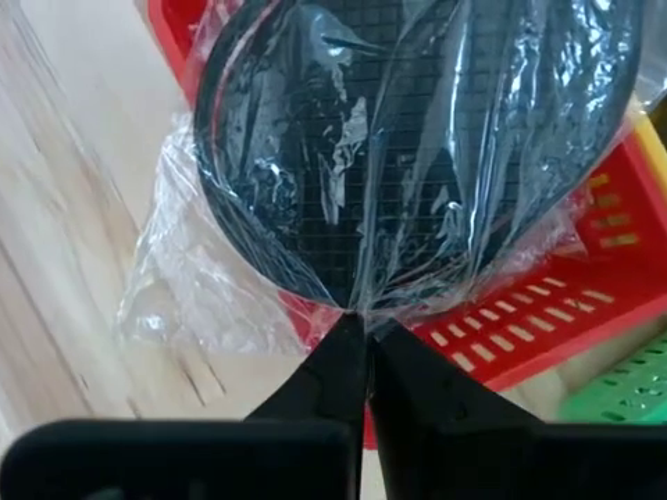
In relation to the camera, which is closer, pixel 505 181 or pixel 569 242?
pixel 505 181

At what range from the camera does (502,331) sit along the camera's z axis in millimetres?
155

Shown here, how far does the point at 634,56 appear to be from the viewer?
0.297 feet

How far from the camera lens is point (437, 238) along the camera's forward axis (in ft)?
0.311

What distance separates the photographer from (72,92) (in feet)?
0.632

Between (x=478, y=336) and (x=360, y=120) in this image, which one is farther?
(x=478, y=336)

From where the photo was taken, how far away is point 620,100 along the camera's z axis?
0.302 ft

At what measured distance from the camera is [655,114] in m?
0.164

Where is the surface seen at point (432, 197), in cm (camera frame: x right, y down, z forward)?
(2.1, -1.1, 9.4)

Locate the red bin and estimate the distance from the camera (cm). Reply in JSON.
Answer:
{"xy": [545, 320], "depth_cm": 14.8}

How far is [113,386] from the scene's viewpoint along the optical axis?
18.6 cm

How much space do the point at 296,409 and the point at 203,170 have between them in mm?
62

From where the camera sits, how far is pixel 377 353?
0.283 feet

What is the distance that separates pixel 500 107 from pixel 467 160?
0.48 inches

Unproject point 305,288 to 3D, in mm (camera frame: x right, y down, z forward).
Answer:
(-6, 9, 102)

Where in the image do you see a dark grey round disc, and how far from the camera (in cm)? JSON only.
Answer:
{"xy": [406, 139], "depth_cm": 9.3}

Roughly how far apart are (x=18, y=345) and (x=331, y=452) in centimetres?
20.3

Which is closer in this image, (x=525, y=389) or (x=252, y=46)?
(x=252, y=46)

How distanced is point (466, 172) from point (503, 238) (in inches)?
0.63
